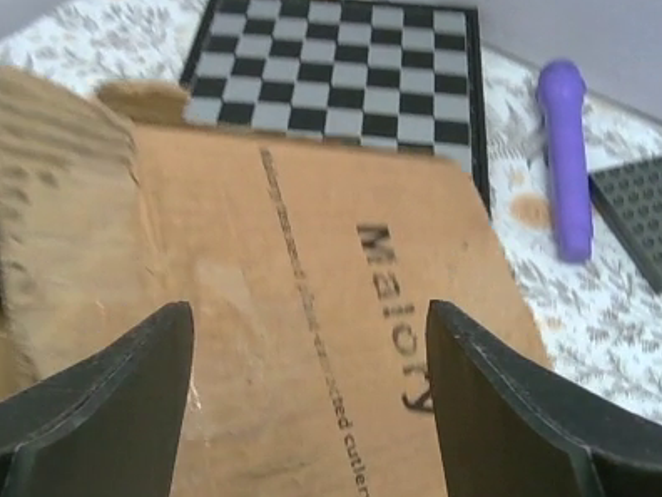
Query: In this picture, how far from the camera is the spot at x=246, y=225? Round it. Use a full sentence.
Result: The range from the camera to the spot at x=246, y=225 is 0.24 metres.
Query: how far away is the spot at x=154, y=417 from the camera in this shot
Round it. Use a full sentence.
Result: In camera coordinates, the spot at x=154, y=417 has a depth of 0.11 metres.
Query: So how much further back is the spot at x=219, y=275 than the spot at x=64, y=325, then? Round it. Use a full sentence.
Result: The depth gap between the spot at x=64, y=325 and the farther spot at x=219, y=275 is 0.06 metres.
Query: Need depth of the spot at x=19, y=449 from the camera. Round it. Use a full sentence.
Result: The z-distance from the camera to the spot at x=19, y=449 is 0.07 metres.
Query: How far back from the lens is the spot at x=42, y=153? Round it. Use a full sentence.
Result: In this image, the depth of the spot at x=42, y=153 is roughly 0.17 metres.
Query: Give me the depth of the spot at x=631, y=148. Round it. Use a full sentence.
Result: The distance from the camera to the spot at x=631, y=148 is 0.67 metres.
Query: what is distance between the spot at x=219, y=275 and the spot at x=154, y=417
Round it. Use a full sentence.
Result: The Euclidean distance from the spot at x=219, y=275 to the spot at x=154, y=417 measures 0.11 metres.
